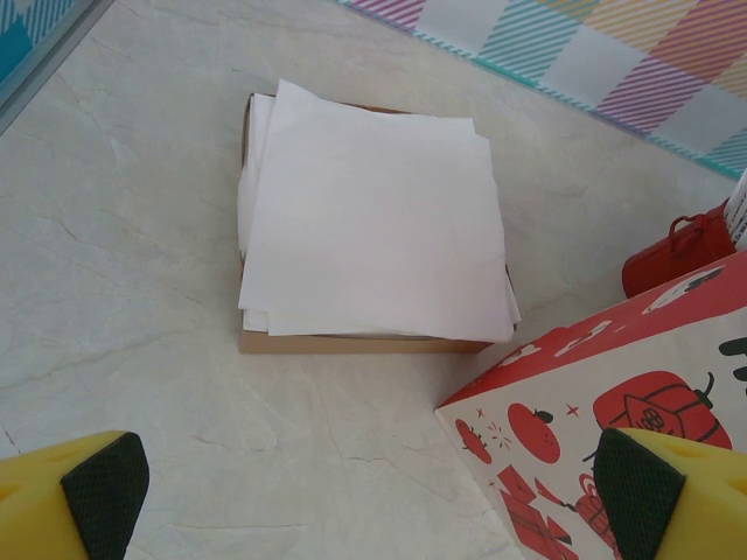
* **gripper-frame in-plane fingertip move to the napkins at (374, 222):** right by 1 cm and down by 4 cm
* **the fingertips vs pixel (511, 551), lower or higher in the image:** higher
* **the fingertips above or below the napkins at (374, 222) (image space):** below
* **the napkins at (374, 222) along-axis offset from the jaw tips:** 27 cm
